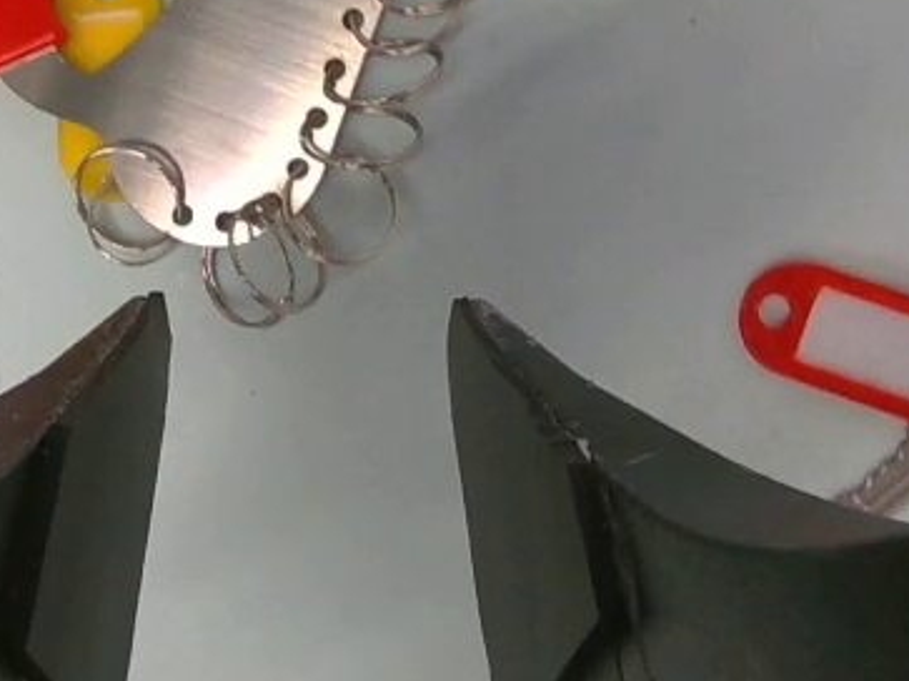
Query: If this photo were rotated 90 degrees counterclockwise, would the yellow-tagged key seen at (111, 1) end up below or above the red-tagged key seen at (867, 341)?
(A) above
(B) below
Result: (B)
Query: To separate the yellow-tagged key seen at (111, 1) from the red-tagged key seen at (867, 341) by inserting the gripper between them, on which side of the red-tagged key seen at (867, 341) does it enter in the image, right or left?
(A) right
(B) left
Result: (B)
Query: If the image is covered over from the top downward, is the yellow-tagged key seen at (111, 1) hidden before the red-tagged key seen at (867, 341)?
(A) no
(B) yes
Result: (B)
